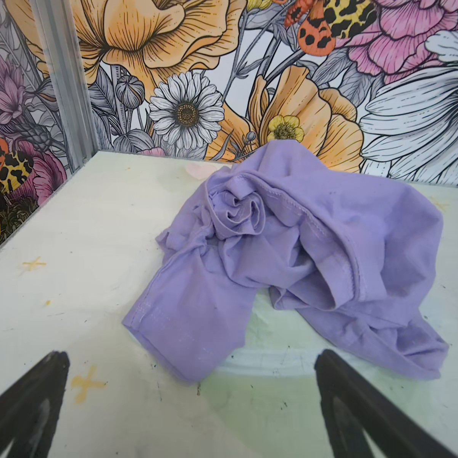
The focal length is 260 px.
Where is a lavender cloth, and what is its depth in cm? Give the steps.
Pixel: (301, 229)
Edges: (163, 262), (435, 259)
Span in the image = √((435 − 163)² + (262 − 259)²) = 272 px
Real span ≈ 22.2 cm
Depth = focal length × real span ÷ span in the image = 260 × 22.2 ÷ 272 = 21.2 cm
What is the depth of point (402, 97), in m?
0.370
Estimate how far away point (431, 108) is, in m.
0.371
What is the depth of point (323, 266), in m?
0.193
